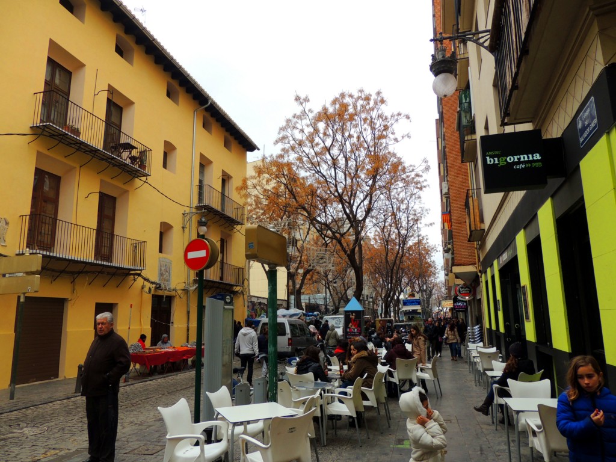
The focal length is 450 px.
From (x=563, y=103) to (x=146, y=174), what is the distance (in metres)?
15.6

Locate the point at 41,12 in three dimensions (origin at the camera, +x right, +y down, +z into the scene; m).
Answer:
(-8.37, -6.85, 14.05)

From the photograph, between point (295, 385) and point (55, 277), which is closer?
point (295, 385)

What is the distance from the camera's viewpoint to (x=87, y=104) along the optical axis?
16.0 meters

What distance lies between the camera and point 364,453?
604 cm

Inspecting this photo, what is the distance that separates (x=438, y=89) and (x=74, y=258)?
1216cm

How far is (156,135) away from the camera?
20.2 m

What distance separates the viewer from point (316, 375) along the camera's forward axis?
26.7 ft

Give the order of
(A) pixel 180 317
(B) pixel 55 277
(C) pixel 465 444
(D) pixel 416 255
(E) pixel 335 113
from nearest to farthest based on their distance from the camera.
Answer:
1. (C) pixel 465 444
2. (B) pixel 55 277
3. (E) pixel 335 113
4. (A) pixel 180 317
5. (D) pixel 416 255

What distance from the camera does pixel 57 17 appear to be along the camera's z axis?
14.7 meters

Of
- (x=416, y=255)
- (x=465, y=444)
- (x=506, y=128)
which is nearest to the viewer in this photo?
(x=465, y=444)

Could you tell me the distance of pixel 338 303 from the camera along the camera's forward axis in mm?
39281

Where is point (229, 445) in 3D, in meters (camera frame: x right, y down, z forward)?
(-0.94, 2.58, 5.38)

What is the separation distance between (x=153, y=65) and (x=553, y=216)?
19.1 metres

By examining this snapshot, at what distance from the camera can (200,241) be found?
6.48 metres

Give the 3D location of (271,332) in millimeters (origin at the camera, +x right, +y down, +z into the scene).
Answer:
(-521, 1451, 6402)

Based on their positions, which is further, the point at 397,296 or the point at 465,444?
the point at 397,296

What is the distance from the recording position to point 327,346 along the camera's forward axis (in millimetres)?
18734

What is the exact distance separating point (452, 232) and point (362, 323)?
21.3ft

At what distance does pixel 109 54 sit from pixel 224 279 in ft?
41.4

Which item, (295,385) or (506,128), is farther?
(506,128)

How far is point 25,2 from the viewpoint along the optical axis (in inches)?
531

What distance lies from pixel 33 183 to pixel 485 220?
15198 millimetres
